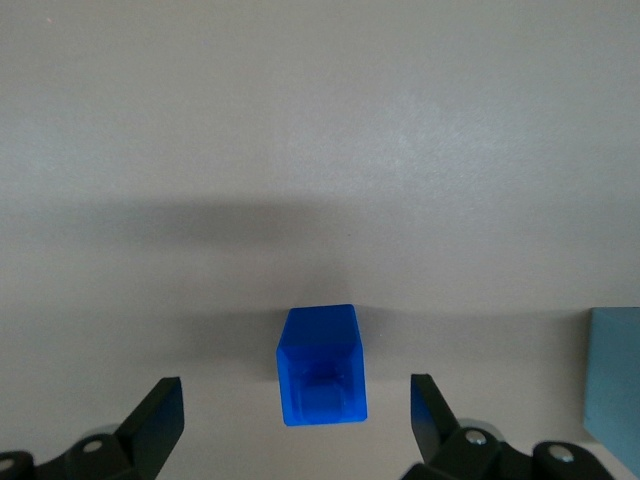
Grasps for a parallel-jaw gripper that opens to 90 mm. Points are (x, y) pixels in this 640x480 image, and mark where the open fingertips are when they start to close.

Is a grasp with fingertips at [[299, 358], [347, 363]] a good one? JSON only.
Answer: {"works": false, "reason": "too_narrow"}

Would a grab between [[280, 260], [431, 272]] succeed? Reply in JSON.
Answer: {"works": false, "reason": "misses"}

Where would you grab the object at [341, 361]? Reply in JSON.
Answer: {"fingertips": [[265, 367], [381, 362]]}

